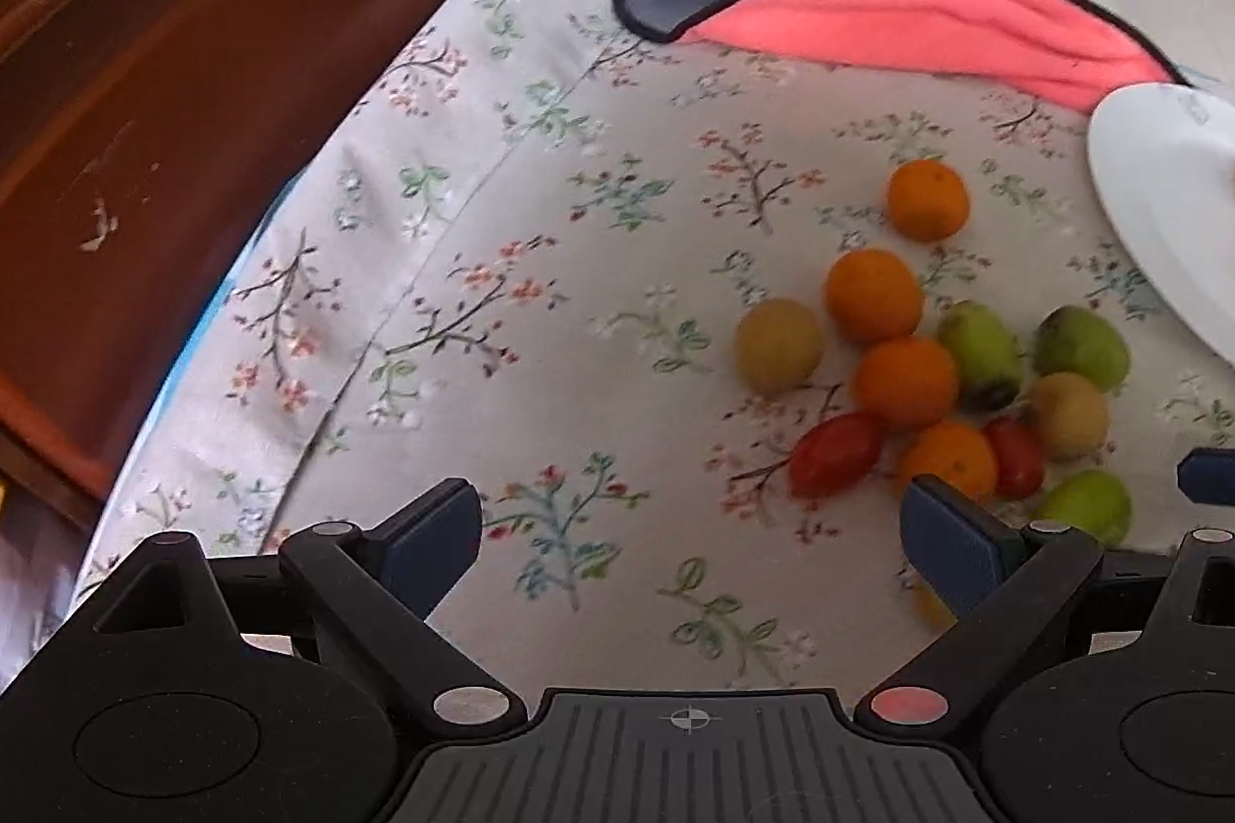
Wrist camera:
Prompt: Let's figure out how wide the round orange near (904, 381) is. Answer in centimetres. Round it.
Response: 3

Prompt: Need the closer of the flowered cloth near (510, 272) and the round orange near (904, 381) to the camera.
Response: round orange

